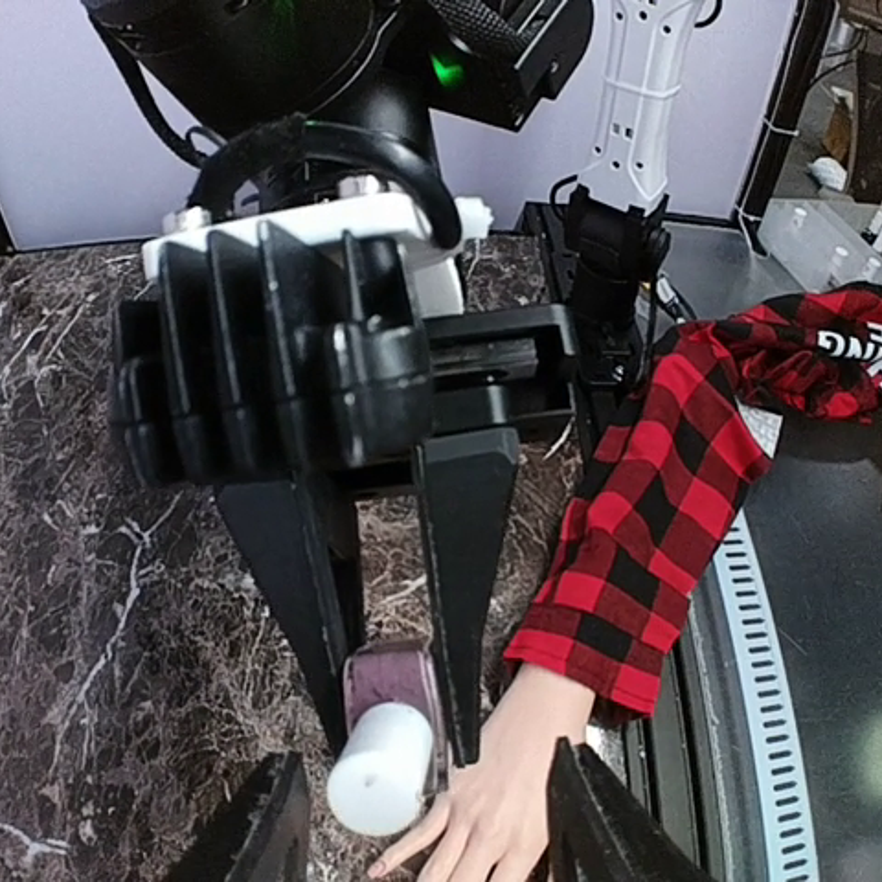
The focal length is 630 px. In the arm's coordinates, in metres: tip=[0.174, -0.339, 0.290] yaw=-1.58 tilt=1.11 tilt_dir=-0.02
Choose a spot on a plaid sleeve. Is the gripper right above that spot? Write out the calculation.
Plaid sleeve: at (677, 463)
Going straight down, the gripper lands at: (430, 778)
Gap right in the picture ≈ 0.195 m
Gap up in the picture ≈ 0.253 m
Picture right, in the arm's axes = (cos(yaw), sin(yaw)) = (cos(-1.58), sin(-1.58)) = (-0.009, -1.000)
Picture up, in the arm's axes = (-sin(yaw), cos(yaw)) = (1.000, -0.009)
Move = gap right × picture right + gap up × picture up = 0.195 × (-0.009, -1.000) + 0.253 × (1.000, -0.009) = (0.251, -0.197) m
New position = tip + move = (0.174, -0.339) + (0.251, -0.197) = (0.425, -0.536) m
Distance to move = √(0.251² + (-0.197)²) = 0.319 m
Lined up (within 0.02 m)? 0.319 ≥ 0.02, so no
